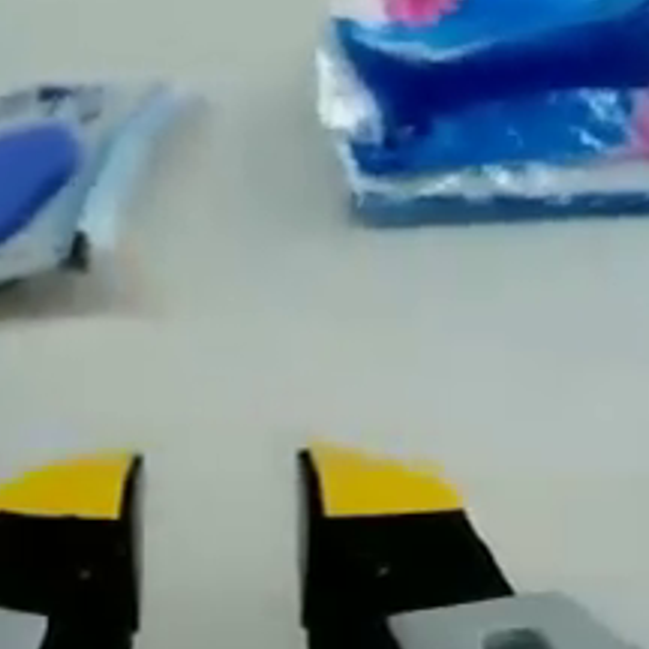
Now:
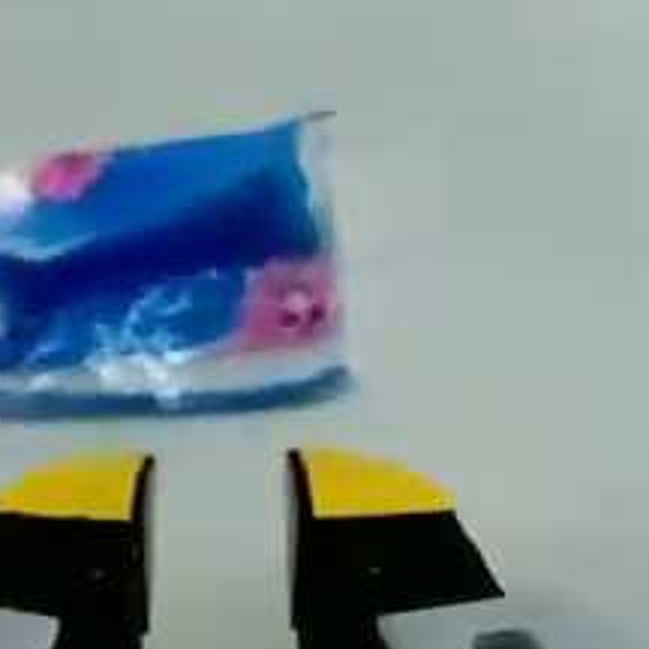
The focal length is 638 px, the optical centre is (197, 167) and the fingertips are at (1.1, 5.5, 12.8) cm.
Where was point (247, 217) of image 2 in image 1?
[643, 36]
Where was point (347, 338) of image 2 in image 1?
out of view
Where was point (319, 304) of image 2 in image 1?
out of view
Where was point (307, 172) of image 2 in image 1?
out of view
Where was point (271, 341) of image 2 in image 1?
out of view
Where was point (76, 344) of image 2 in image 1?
[464, 147]
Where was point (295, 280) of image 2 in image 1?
out of view
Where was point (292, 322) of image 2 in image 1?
out of view
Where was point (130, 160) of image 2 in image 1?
out of view
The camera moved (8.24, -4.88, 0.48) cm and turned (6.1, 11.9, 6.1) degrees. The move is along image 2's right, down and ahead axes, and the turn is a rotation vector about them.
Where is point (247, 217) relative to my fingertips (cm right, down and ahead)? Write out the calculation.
Same point in image 1: (643, 36)
Lens distortion: too large to triangulate
Depth by eye ~ 18.4 cm
Right of the camera = (x - centre x) * depth / focal length = (247 - 197) * 18.4 / 638 = 1.4 cm
Down from the camera = (y - centre y) * depth / focal length = (217 - 167) * 18.4 / 638 = 1.4 cm
From the fingertips = (right, down, depth) - fingertips = (1.4, 1.4, 18.4) - (1.1, 5.5, 12.8) = (0.3, -4.1, 5.6) cm
If I closed now, would that point be between the fingertips? no
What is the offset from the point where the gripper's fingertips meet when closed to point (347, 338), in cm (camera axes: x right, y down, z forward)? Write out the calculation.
Same point in image 1: out of view, so can't triangulate
Depth by eye ~ 17.3 cm
Right of the camera ~ 4.2 cm
Down from the camera ~ 4.8 cm
From the fingertips = (right, down, depth) - fingertips = (4.2, 4.8, 17.3) - (1.1, 5.5, 12.8) = (3.1, -0.7, 4.5) cm
If I closed now, would that point be between the fingertips? no
